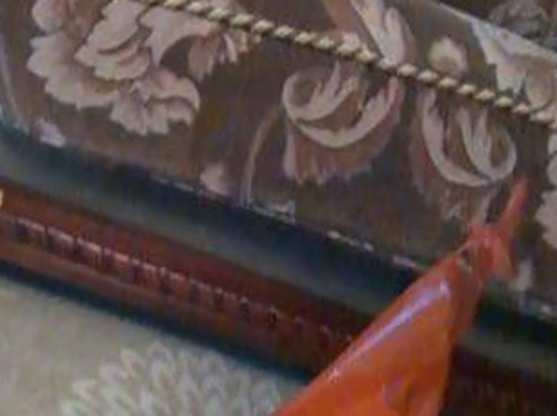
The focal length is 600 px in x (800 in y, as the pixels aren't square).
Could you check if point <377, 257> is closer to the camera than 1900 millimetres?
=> yep
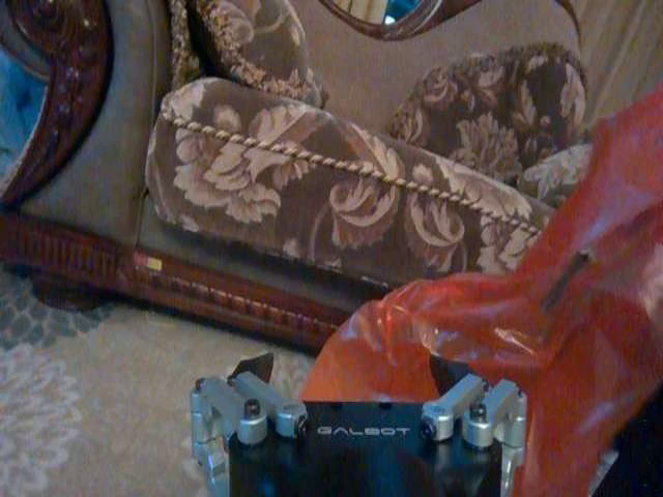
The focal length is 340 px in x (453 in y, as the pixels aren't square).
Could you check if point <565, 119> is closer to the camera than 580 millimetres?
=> nope
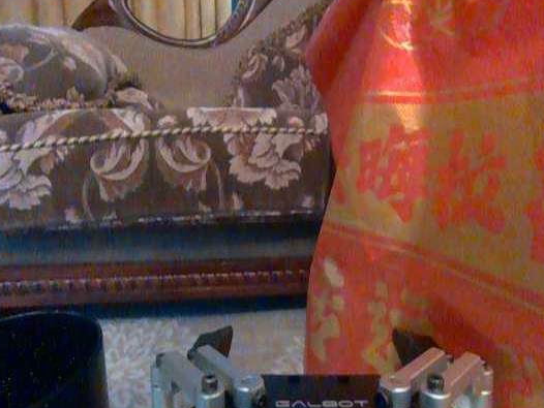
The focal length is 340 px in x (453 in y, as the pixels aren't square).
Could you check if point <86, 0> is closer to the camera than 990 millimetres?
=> nope
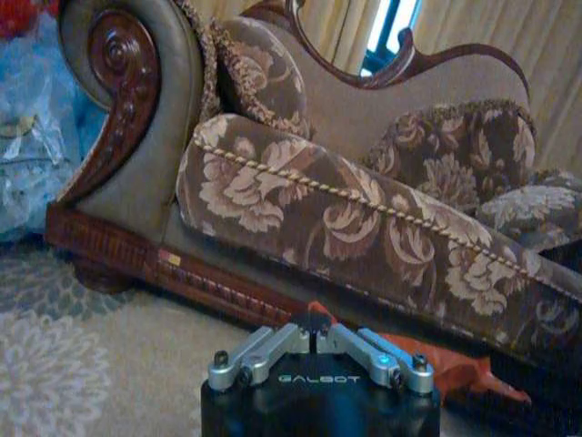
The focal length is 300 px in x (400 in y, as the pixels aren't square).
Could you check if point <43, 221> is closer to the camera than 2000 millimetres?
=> yep
